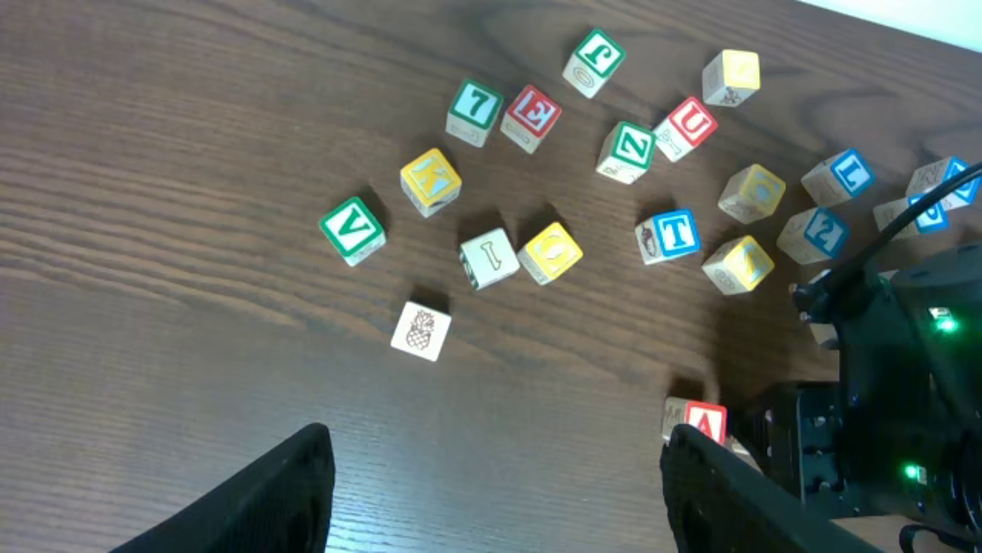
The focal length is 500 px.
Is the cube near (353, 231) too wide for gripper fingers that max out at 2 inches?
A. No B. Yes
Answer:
A.
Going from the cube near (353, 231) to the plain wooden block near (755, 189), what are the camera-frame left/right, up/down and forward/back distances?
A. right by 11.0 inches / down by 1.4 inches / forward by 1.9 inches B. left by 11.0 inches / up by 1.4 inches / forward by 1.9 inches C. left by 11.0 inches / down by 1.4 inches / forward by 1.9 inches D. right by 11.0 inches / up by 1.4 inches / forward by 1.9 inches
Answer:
D.
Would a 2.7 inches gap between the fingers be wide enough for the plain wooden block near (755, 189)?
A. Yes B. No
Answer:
A.
